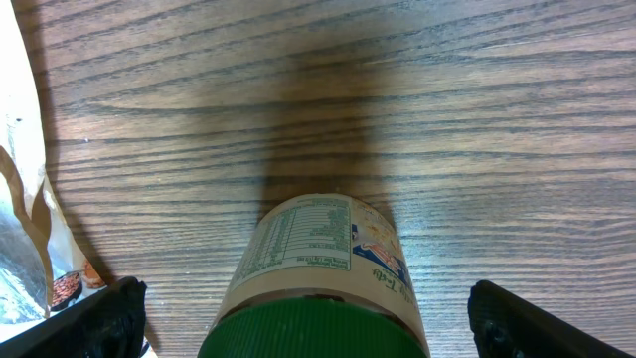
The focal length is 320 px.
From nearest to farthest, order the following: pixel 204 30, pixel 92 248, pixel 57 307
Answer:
1. pixel 204 30
2. pixel 57 307
3. pixel 92 248

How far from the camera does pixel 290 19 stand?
0.110 metres

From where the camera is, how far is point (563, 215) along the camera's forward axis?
0.131 meters

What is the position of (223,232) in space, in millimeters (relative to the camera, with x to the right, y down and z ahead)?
(-42, 25, 148)

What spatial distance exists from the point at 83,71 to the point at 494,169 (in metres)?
0.164

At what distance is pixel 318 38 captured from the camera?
0.112m

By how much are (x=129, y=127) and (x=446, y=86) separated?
12.5 cm

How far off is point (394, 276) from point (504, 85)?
7.8 centimetres

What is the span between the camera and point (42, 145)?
0.128m

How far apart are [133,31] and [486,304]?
0.146 meters

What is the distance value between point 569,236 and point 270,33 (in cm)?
14.6

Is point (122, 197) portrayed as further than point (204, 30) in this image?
Yes

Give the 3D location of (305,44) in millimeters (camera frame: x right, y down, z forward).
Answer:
(-3, -47, 113)

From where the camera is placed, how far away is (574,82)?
0.111 meters

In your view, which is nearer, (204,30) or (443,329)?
(204,30)

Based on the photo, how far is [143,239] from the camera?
0.153m

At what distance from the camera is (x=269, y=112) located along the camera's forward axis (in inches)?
4.88

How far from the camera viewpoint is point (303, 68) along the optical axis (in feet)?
0.381

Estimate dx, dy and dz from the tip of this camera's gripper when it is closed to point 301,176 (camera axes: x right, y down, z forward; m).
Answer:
(-0.005, -0.035, 0.039)

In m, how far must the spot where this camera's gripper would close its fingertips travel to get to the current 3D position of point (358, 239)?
0.023

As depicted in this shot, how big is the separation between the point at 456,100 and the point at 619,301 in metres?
0.125

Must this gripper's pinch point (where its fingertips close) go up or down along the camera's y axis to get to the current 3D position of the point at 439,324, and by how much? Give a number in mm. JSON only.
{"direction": "down", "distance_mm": 39}

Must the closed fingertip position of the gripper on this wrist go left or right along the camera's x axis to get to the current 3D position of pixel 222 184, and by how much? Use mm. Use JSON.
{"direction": "left", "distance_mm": 40}

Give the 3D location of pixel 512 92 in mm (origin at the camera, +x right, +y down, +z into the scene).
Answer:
(70, -30, 114)

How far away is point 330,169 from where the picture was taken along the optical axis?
0.431 ft

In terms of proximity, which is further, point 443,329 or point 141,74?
point 443,329

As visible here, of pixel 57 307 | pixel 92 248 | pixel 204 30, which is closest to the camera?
pixel 204 30
